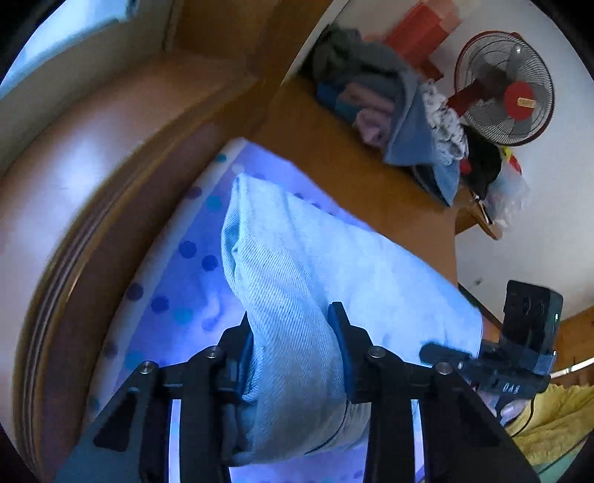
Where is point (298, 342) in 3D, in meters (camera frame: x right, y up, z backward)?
(0.001, -0.036, -0.084)

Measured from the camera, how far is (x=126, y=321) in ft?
0.389

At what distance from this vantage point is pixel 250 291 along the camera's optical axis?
95 millimetres

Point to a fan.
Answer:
(505, 88)

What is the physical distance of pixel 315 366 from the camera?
0.081 meters

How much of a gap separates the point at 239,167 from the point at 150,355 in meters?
0.179

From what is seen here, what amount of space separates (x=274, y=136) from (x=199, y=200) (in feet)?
0.621

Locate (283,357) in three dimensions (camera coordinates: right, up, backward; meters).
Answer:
(-0.005, -0.040, -0.078)

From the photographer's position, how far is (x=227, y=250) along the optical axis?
0.126 meters

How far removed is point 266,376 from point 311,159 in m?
0.304

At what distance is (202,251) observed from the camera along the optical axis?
0.528 ft

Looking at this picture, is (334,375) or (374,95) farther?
(374,95)

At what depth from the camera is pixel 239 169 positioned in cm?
20.5

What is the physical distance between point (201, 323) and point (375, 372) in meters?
0.120

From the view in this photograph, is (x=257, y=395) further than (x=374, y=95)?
No

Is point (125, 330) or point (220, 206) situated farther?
point (220, 206)

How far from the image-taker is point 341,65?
0.352 meters

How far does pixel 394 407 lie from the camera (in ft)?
0.156

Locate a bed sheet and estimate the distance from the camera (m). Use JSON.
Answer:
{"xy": [178, 282], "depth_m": 0.145}
